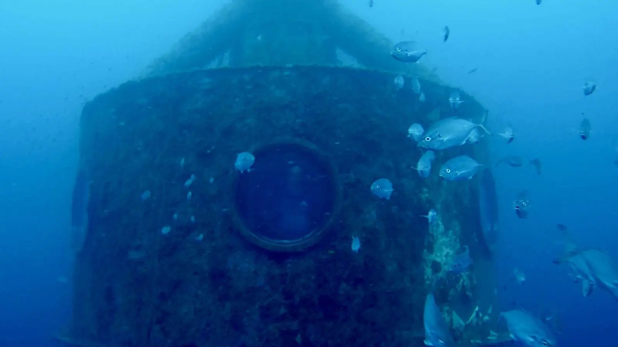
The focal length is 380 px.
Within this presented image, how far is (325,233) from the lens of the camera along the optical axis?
541 centimetres

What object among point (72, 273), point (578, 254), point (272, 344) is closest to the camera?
point (578, 254)

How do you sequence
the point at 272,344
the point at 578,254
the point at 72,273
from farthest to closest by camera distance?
the point at 72,273 > the point at 272,344 > the point at 578,254

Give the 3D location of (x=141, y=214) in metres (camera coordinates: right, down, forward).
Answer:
(-2.63, 0.64, 6.04)

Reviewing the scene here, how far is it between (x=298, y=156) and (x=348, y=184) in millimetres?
886

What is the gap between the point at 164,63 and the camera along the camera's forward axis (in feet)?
27.0

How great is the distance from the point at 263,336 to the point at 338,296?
3.71 ft

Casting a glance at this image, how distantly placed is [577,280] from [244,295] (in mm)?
4468

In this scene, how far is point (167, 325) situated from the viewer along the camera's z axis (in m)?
5.45

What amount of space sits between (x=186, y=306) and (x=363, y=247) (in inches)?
104

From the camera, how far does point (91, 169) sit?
721 cm

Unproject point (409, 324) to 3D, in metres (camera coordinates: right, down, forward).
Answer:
(1.40, 2.11, 5.34)

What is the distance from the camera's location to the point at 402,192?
227 inches

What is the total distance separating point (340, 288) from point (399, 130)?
102 inches

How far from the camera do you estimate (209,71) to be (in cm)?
621

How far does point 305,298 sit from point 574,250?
3434 millimetres

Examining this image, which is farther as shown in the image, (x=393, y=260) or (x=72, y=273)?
(x=72, y=273)

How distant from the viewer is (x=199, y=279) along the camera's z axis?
5438 millimetres

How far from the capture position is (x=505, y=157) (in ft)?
21.3

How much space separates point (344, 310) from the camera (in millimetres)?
5227

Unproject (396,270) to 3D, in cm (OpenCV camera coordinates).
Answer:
(124, 138, 545)

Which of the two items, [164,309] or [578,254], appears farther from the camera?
[164,309]

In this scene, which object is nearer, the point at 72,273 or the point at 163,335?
the point at 163,335
